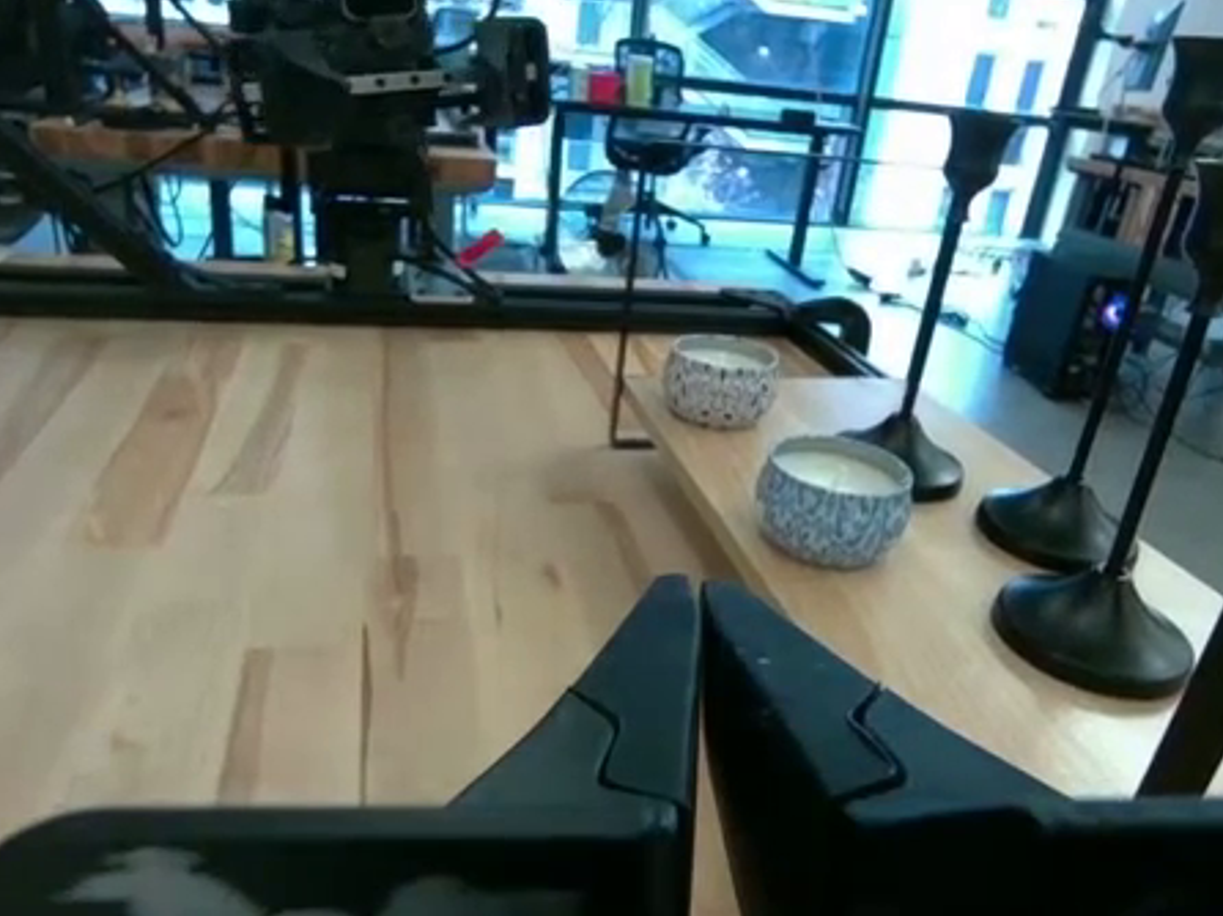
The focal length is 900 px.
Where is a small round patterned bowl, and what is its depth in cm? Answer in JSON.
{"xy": [725, 368], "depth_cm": 46.1}
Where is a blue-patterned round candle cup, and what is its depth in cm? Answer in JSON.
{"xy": [834, 486], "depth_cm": 36.7}
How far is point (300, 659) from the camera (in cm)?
34.3
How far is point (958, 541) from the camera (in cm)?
38.5
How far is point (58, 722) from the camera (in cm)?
30.1
